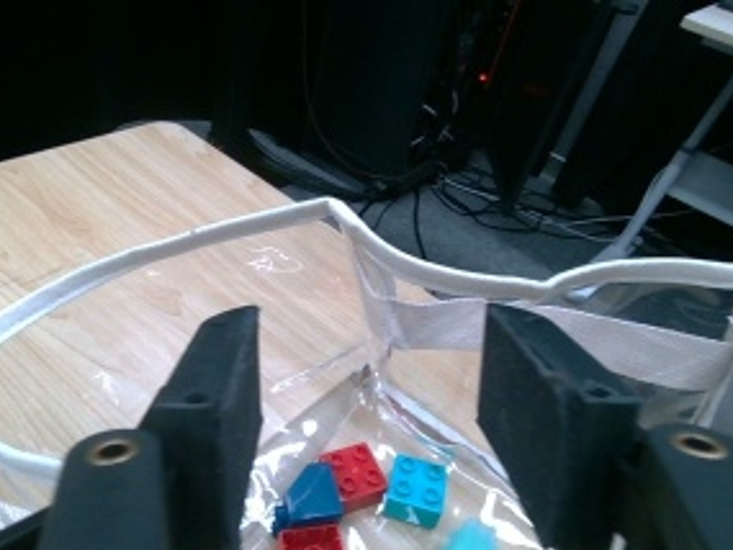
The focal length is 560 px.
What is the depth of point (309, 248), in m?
0.494
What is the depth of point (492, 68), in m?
1.895
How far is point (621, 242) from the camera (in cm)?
174.8
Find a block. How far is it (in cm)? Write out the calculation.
Position in the image: (358, 474)
Edges: (342, 447), (371, 505)
Apparent size = √((371 − 342)² + (505 − 447)²) = 65 px
Physical size ≈ 3.6 cm
Distance = focal length × physical size ÷ apparent size = 560 × 3.6 ÷ 65 = 31.0 cm
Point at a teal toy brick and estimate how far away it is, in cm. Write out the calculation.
Position in the image: (415, 494)
Edges: (409, 520), (424, 460)
Apparent size = √((424 − 409)² + (520 − 460)²) = 62 px
Physical size ≈ 3.4 cm
Distance = focal length × physical size ÷ apparent size = 560 × 3.4 ÷ 62 = 30.7 cm
